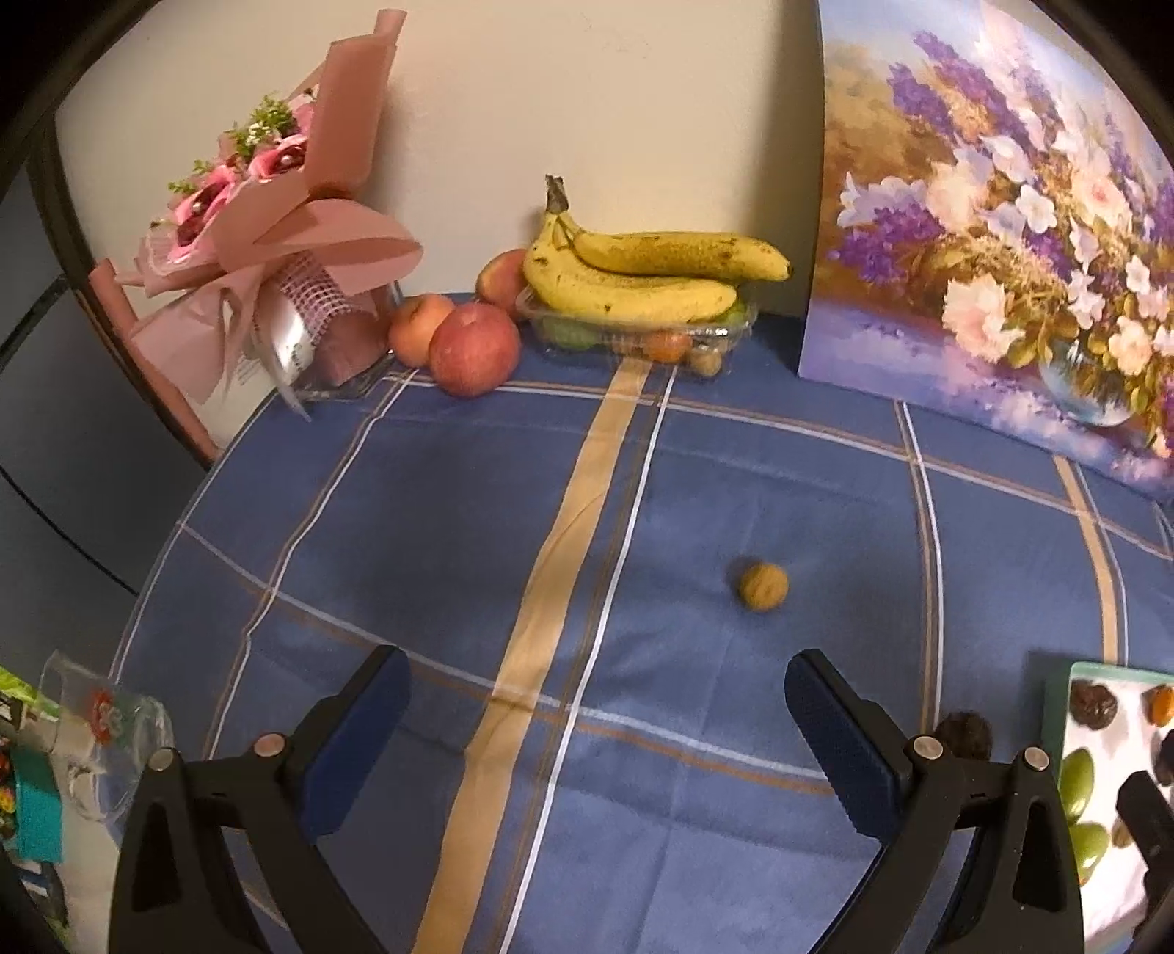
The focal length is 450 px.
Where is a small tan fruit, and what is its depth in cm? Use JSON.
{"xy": [763, 585], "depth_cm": 21.8}
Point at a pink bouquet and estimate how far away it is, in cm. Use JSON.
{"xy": [271, 243], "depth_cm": 19.5}
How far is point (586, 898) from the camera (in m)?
0.153
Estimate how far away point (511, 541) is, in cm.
26.8
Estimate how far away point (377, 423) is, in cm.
34.8
